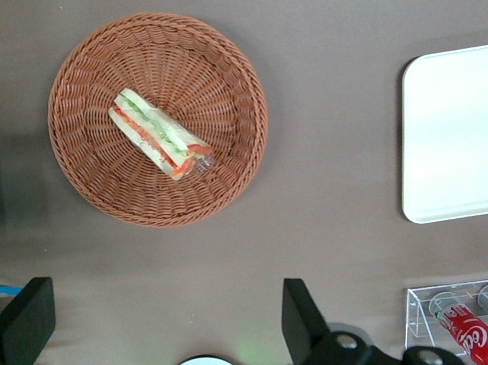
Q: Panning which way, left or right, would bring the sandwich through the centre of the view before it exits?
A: Left
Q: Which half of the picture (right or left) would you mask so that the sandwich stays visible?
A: Right
